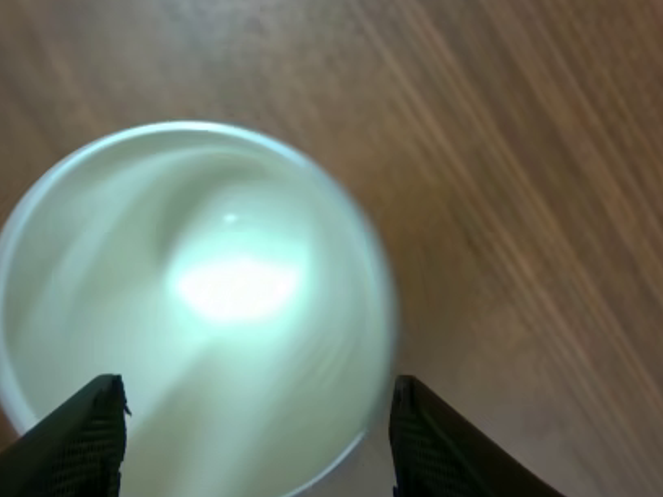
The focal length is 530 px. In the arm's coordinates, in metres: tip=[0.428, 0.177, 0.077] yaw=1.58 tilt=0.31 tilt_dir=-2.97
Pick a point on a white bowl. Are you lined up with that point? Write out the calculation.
White bowl: pixel (189, 276)
Going straight down, the gripper lands at: (271, 278)
Gap right in the picture: about -0.028 m
Gap up in the picture: about 0.000 m
Picture right, in the arm's axes = (cos(yaw), sin(yaw)) = (cos(1.58), sin(1.58)) = (-0.009, 1.000)
Picture up, in the arm's axes = (-sin(yaw), cos(yaw)) = (-1.000, -0.009)
Move = gap right * picture right + gap up * picture up = -0.028 * (-0.009, 1.000) + 0.000 * (-1.000, -0.009) = (0.000, -0.028) m
Target = tip + move = (0.428, 0.177) + (0.000, -0.028) = (0.428, 0.149) m
Length of the move = sqrt(0.000^2 + (-0.028)^2) = 0.028 m
Lined up (within 0.02 m)? 0.028 >= 0.02, so no
